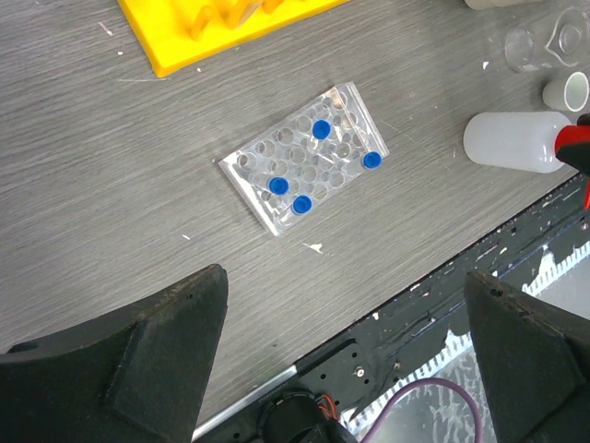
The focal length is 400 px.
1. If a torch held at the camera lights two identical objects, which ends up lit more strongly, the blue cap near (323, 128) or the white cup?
the blue cap
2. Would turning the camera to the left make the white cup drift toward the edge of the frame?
yes
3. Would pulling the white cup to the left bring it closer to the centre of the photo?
yes
